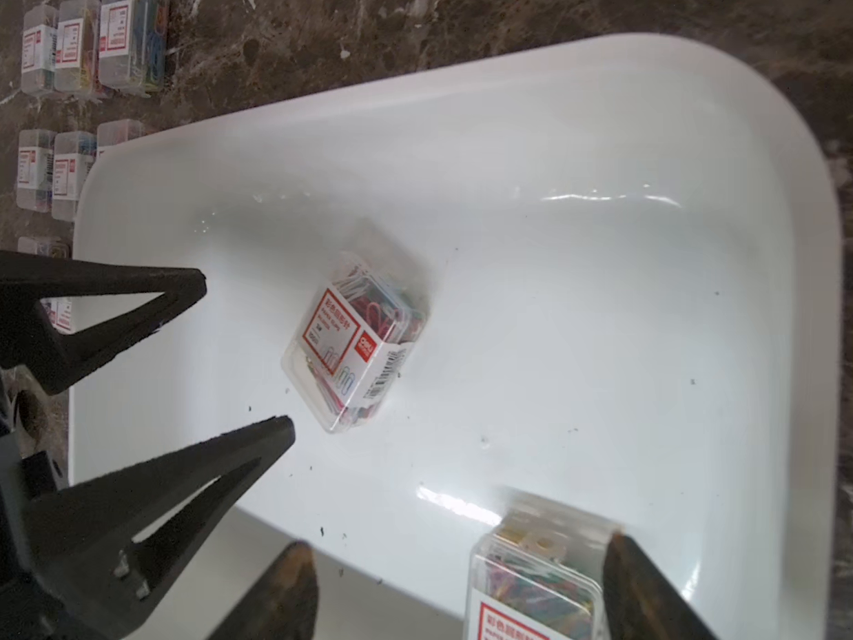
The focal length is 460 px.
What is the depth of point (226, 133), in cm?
19.4
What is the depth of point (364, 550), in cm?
24.4
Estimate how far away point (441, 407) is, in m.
0.217
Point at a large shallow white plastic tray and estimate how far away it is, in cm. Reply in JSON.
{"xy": [600, 184], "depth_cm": 17.9}
